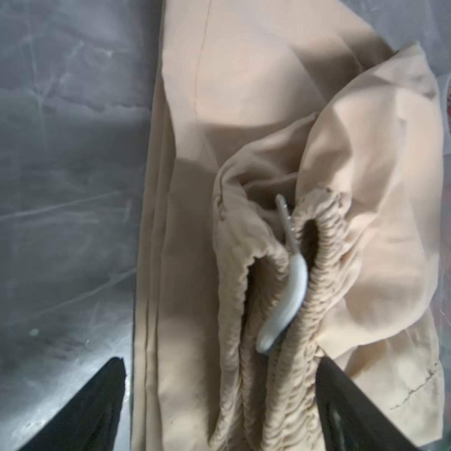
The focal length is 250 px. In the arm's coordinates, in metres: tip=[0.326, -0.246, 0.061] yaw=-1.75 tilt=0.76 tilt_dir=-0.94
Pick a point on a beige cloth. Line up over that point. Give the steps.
Beige cloth: pixel (318, 135)
Spot straight below the gripper: (175, 339)
Error right in the image: about 0.048 m
Error up in the image: about 0.092 m
Image right, in the arm's axes = (cos(yaw), sin(yaw)) = (cos(-1.75), sin(-1.75)) = (-0.178, -0.984)
Image up, in the arm's axes = (-sin(yaw), cos(yaw)) = (0.984, -0.178)
Move = error right * image right + error up * image up = 0.048 * (-0.178, -0.984) + 0.092 * (0.984, -0.178) = (0.082, -0.064) m
Goal = tip + move = (0.326, -0.246) + (0.082, -0.064) = (0.408, -0.310) m
Distance to move = sqrt(0.082^2 + (-0.064)^2) = 0.104 m
Lined up before the move (within 0.02 m)? 0.104 >= 0.02, so no
